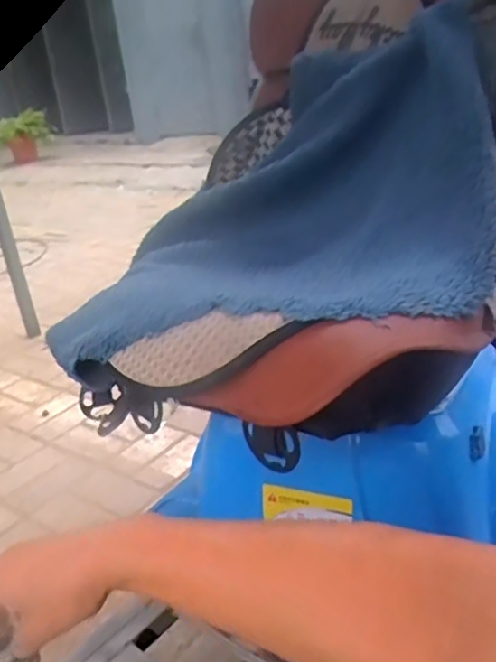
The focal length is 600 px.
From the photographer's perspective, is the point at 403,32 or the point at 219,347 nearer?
the point at 219,347

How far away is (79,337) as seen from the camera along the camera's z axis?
0.58m

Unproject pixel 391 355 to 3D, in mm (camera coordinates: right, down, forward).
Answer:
(103, 18, 426)

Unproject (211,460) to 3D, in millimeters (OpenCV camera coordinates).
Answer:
(-46, 165, 763)

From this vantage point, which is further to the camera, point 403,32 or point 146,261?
point 146,261

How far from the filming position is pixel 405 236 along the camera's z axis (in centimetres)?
58.0

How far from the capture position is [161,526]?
0.40 m

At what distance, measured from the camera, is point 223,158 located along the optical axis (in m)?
0.84

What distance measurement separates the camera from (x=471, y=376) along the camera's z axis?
0.73m

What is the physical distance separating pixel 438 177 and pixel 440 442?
268 mm

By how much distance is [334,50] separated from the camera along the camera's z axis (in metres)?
0.70

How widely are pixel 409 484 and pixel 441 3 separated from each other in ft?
1.66

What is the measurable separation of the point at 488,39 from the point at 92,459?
3.777 feet

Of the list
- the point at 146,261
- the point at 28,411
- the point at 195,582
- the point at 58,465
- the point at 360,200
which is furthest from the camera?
the point at 28,411

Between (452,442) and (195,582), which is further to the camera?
(452,442)

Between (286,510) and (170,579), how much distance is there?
30.4 cm

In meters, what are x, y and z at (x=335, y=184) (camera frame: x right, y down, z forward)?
(0.100, -0.167, 0.681)

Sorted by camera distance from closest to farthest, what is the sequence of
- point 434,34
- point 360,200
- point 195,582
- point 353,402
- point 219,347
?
point 195,582, point 353,402, point 219,347, point 434,34, point 360,200

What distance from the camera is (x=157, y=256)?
753 millimetres

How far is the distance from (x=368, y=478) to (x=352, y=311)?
238 millimetres

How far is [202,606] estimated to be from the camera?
0.37 m

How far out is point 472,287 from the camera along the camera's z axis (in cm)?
48.3

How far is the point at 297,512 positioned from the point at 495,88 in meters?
0.49
